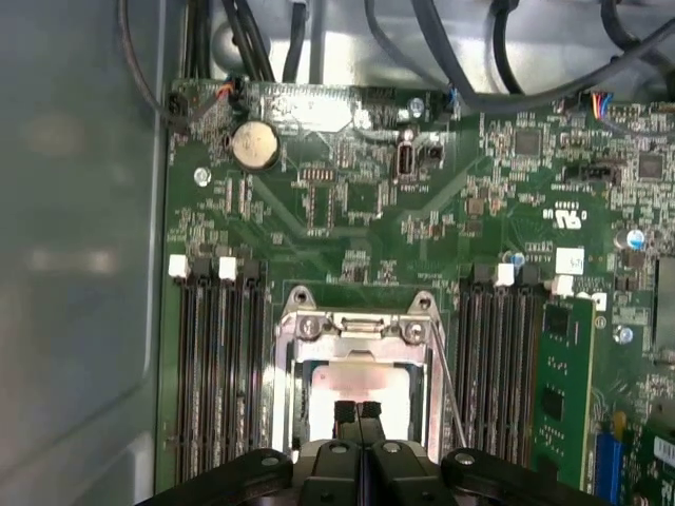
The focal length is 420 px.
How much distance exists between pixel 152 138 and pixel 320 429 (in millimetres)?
144

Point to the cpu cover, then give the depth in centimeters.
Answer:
(359, 335), 18.2 centimeters

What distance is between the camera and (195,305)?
0.606 feet

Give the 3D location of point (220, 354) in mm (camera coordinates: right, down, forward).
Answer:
(-51, 43, 186)

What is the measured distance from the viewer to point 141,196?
171 millimetres

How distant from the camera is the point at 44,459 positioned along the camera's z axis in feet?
0.385

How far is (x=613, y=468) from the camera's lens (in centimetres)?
18.2

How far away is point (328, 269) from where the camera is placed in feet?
0.619

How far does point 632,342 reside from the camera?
190 millimetres

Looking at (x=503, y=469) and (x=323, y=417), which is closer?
(x=503, y=469)

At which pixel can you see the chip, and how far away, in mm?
(354, 382), 181 mm

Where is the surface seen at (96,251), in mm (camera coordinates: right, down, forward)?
(-80, -2, 139)

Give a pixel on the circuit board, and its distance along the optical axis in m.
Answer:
(348, 199), 0.189 m

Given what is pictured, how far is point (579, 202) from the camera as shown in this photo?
0.190 m

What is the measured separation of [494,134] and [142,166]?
0.503ft

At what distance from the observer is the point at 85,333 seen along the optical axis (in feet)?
0.443

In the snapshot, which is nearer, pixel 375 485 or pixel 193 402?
pixel 375 485

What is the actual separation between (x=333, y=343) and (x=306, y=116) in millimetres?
102

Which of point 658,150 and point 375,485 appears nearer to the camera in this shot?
point 375,485

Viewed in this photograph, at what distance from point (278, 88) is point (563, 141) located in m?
0.132
